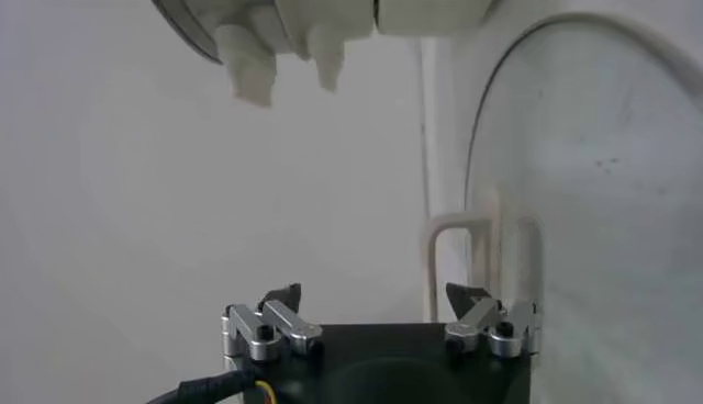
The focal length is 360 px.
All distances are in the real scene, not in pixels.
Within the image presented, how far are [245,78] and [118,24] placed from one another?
0.50 meters

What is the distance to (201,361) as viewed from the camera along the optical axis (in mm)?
676

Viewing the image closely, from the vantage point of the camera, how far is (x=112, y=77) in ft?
1.94

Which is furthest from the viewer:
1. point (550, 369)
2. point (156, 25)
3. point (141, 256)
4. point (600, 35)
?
point (141, 256)

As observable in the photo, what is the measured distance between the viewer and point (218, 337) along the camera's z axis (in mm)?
667

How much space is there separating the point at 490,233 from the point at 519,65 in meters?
0.11

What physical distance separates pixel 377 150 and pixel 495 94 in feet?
1.17

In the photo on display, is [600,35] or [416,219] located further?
[416,219]

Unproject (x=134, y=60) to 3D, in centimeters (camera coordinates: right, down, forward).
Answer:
(-36.4, -23.8, 58.9)

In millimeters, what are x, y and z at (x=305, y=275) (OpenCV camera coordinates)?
(-88, 124, 645)

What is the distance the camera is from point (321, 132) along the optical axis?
613 millimetres

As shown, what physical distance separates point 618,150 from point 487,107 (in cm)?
14.7

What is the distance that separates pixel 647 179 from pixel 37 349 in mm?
940

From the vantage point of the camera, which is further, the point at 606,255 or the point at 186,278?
the point at 186,278

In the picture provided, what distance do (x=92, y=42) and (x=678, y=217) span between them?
2.487ft

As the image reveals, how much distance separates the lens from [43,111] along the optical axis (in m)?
0.59

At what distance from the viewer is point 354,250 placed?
63.4 centimetres

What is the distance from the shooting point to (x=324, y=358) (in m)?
0.15

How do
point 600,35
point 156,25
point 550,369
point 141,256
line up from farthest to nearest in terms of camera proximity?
1. point 141,256
2. point 156,25
3. point 550,369
4. point 600,35

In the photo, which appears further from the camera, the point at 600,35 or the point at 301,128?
the point at 301,128

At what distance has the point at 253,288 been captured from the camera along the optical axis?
65.2cm

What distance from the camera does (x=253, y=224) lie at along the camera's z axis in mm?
637

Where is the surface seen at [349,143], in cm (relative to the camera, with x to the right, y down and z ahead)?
(-0.9, -10.5, 61.3)
